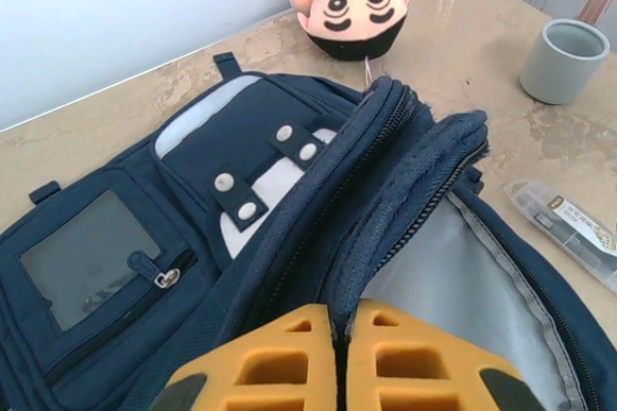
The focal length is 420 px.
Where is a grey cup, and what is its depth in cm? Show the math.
Pixel: (563, 62)
Edge pixels: (537, 99), (586, 25)
Span in the image = sqrt((586 - 537)^2 + (99 - 25)^2) = 89 px
True span ≈ 9.9 cm
Depth = focal length * true span / span in the image = 420 * 9.9 / 89 = 46.7 cm
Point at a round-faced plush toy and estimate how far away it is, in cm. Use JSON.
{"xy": [350, 7], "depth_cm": 46.7}
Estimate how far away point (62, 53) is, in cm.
47.8
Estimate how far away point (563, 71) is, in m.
0.46
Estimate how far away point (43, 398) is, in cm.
25.7
